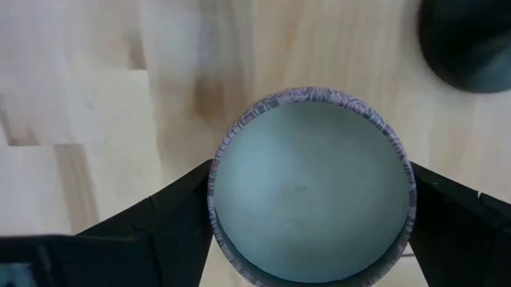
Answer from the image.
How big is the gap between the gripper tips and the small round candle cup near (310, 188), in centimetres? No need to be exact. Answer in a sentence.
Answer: The gap from the gripper tips to the small round candle cup near (310, 188) is around 2 cm.
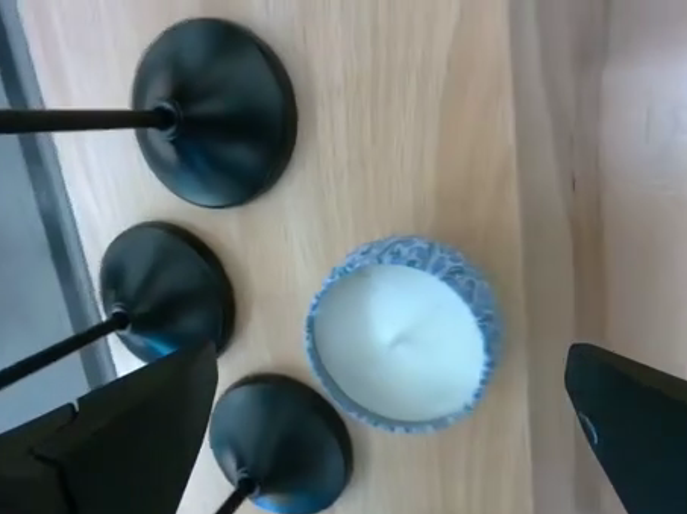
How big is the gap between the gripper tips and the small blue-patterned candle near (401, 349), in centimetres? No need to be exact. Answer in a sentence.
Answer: The gap from the gripper tips to the small blue-patterned candle near (401, 349) is around 4 cm.
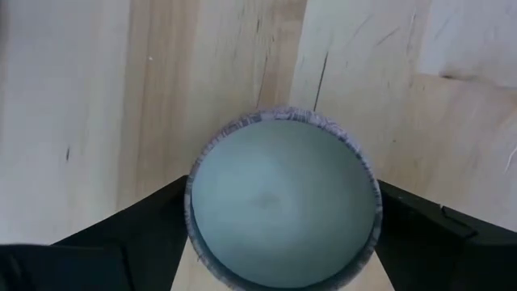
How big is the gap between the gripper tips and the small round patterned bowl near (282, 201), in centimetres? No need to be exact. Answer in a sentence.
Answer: The gap from the gripper tips to the small round patterned bowl near (282, 201) is around 2 cm.
